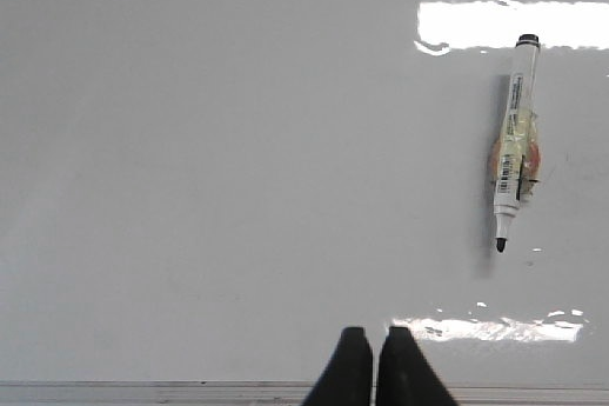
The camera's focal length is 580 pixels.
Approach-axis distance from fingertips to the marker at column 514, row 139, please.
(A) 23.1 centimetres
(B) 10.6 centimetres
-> (A) 23.1 centimetres
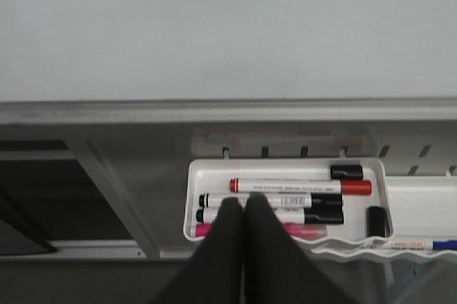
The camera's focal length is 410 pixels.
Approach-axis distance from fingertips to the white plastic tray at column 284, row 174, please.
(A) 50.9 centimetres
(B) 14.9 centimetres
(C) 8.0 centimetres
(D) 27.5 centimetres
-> (D) 27.5 centimetres
